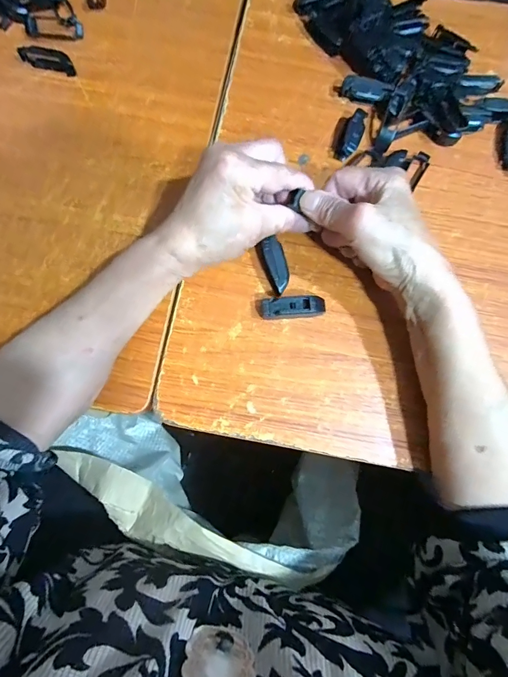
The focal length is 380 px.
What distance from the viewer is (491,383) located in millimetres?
266

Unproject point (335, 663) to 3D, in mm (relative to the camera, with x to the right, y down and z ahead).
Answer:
(46, 185, 216)

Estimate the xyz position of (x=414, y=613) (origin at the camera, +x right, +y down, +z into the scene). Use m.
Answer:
(0.128, 0.220, 0.304)

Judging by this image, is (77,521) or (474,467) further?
(77,521)

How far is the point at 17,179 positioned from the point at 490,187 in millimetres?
457

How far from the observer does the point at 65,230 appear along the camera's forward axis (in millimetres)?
349

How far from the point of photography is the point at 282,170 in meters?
0.289

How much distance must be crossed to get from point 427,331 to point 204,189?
0.637ft

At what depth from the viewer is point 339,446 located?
12.58 inches

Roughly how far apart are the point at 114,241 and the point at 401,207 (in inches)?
9.66

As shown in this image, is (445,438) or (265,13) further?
(265,13)

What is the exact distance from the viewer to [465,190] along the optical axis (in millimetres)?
371

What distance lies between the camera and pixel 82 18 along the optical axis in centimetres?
39.4

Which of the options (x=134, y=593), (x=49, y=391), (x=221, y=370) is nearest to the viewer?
(x=134, y=593)

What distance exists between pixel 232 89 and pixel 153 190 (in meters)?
0.134

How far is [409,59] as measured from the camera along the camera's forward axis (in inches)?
14.79

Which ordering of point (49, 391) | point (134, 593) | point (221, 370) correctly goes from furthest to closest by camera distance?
point (221, 370) → point (49, 391) → point (134, 593)

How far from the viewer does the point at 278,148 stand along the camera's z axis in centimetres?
29.9

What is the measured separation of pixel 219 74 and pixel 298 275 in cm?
22.8

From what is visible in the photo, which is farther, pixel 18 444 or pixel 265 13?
pixel 265 13

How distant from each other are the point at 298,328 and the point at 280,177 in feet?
0.409

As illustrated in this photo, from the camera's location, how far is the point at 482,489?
0.264 meters

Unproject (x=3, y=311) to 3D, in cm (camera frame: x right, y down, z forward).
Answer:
(-22.5, -2.4, 34.1)
